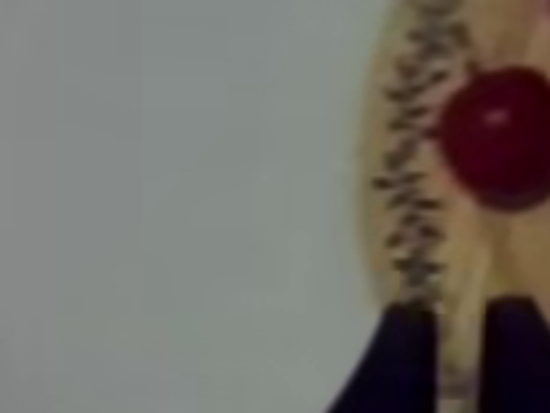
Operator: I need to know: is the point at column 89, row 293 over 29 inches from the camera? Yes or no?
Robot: No
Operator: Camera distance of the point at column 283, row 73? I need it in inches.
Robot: 19.1
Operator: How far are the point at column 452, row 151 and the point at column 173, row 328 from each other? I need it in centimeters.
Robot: 18.1
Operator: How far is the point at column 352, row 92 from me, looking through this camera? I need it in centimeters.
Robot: 46.3
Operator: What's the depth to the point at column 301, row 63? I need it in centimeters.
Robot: 47.9
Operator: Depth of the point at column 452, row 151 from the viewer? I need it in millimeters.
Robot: 387
